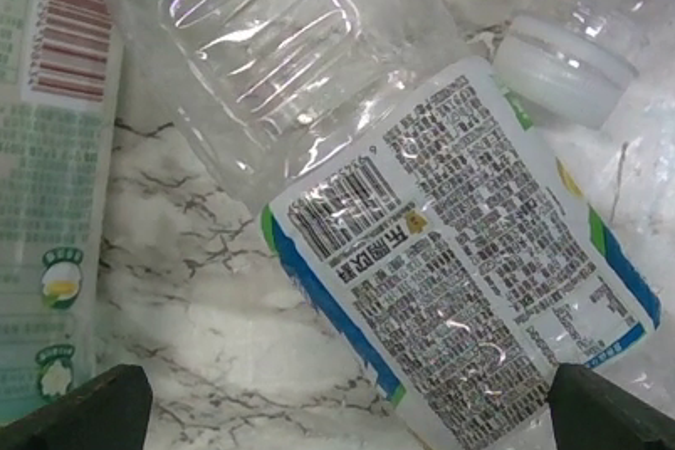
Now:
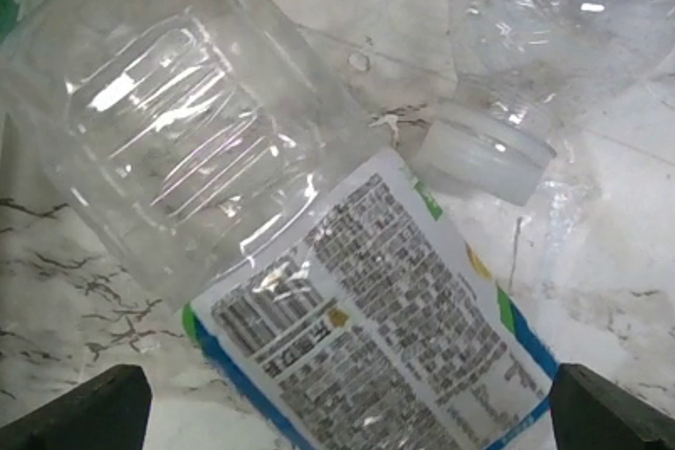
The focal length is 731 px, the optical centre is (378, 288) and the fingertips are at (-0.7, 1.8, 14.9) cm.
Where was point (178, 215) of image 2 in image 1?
[261, 111]
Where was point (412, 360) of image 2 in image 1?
[491, 272]
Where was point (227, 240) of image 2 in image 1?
[307, 137]
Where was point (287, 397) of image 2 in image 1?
[359, 304]
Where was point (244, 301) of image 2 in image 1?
[321, 202]
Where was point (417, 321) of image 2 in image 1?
[498, 231]
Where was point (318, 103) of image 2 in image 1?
[404, 2]
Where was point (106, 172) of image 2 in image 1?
[194, 66]
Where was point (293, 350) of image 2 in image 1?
[367, 254]
